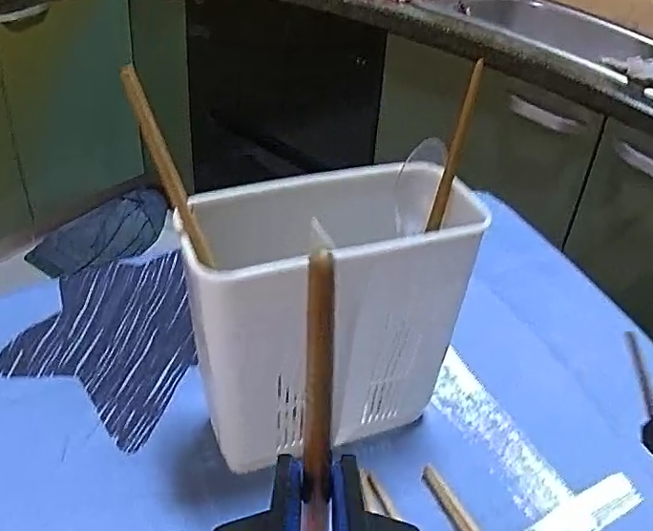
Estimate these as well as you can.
Input: How far does point (99, 471) lie from the point of view of this shot?
Output: about 32.7 cm
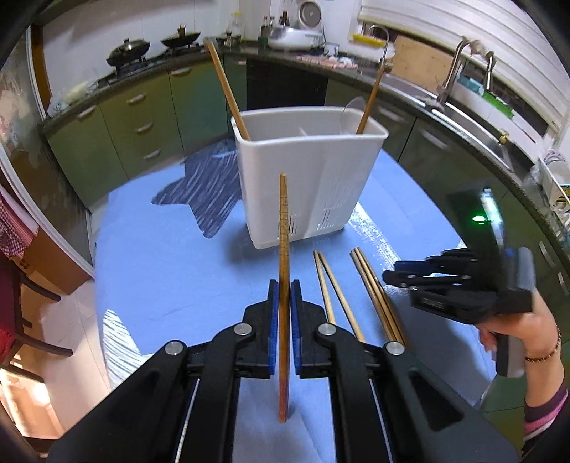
Input: How far does point (383, 259) lie from the point of view of this shot?
Output: about 28.5 cm
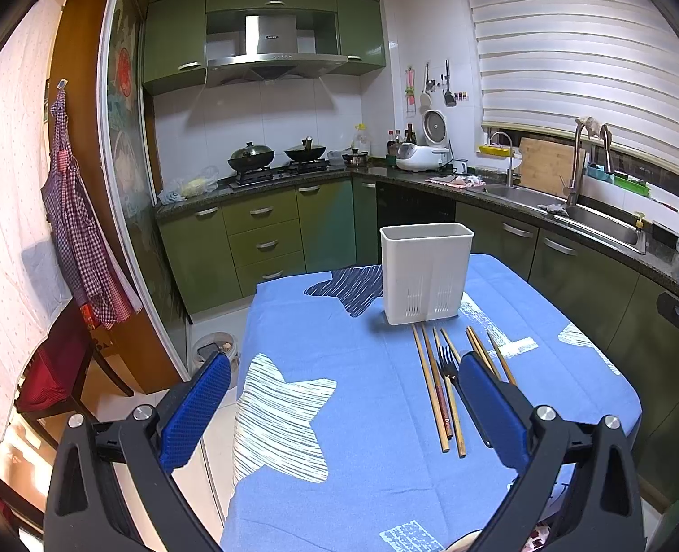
Input: How far does point (377, 229) lie from the point of view of this shot?
Output: about 171.6 cm
